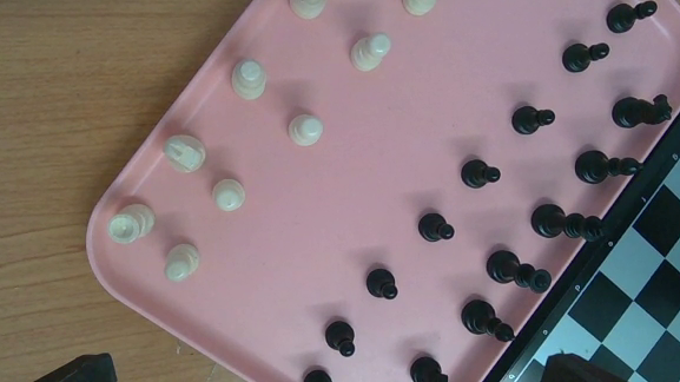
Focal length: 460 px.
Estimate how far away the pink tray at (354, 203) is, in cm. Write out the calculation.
Real size: about 22.0 cm
Edges: (240, 19), (565, 269)
Apparent size = sqrt((565 - 240)^2 + (269 - 19)^2) = 410 px
Distance from the camera = focal length * real size / apparent size = 460 * 22.0 / 410 = 24.7 cm
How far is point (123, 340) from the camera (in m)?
0.232
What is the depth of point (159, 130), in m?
0.212
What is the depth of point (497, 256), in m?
0.261
